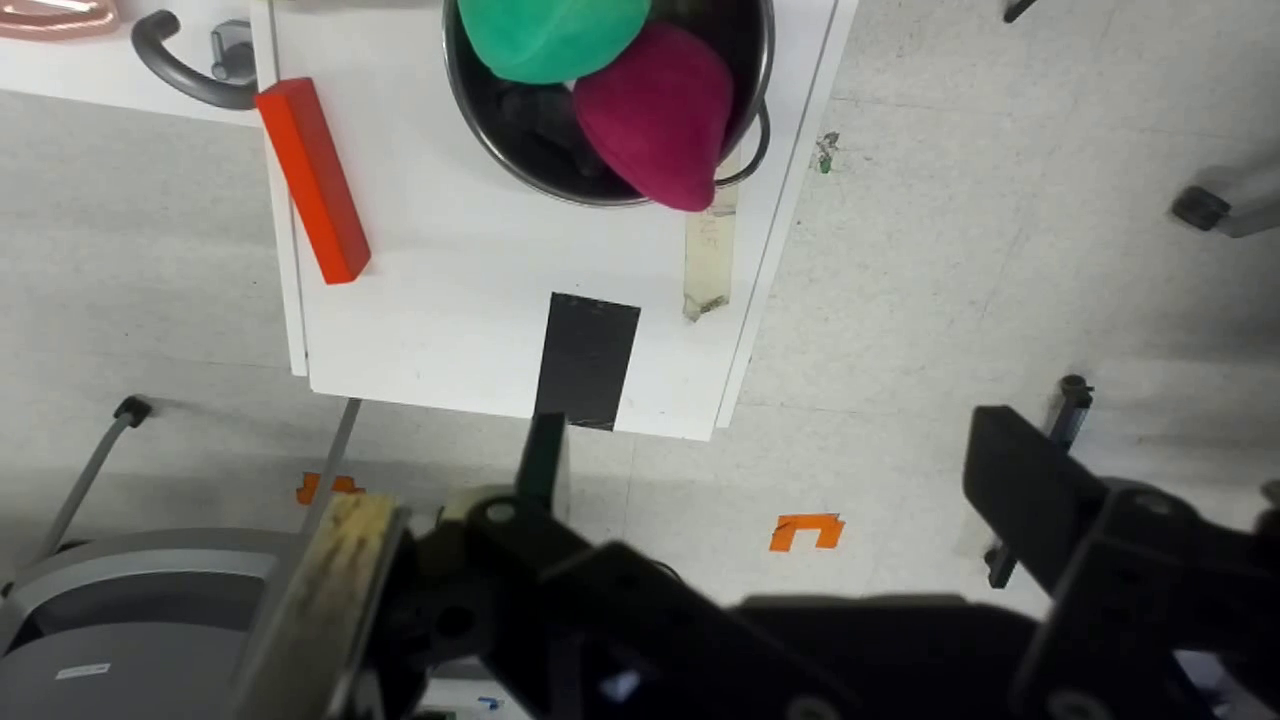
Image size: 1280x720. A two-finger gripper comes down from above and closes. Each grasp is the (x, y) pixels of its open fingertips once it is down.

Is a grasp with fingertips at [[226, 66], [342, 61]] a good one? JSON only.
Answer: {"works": false, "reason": "off_balance"}

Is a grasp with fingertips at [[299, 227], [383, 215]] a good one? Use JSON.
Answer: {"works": true}

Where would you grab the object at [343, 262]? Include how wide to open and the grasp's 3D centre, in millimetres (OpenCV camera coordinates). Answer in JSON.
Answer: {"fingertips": [[270, 164], [367, 149]], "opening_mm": 48, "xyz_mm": [-149, -94, 341]}

